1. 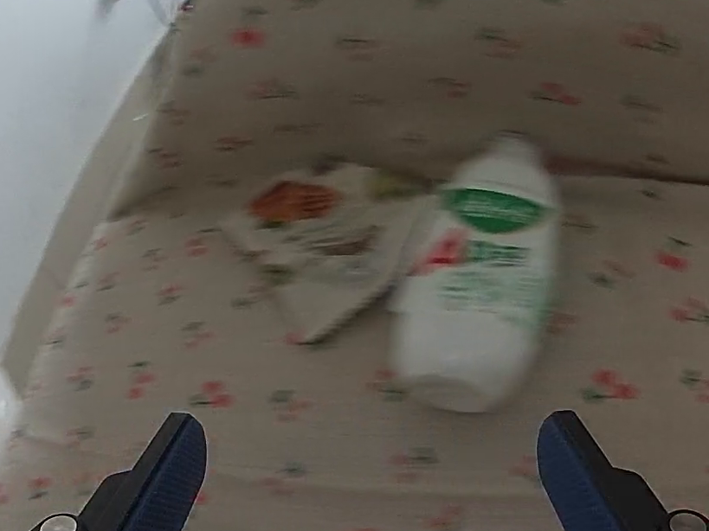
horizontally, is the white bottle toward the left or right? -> right
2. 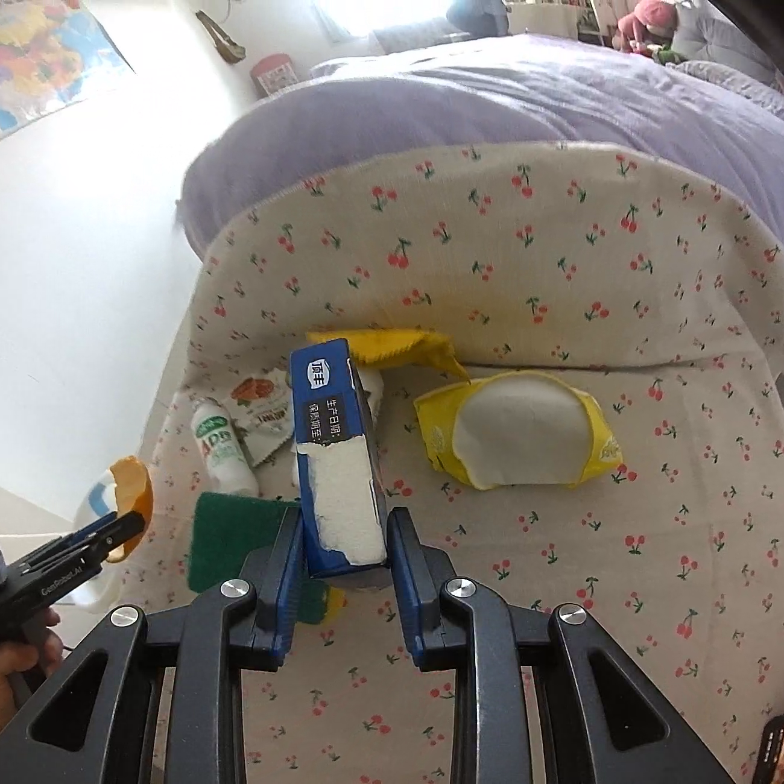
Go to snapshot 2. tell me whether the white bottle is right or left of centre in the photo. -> left
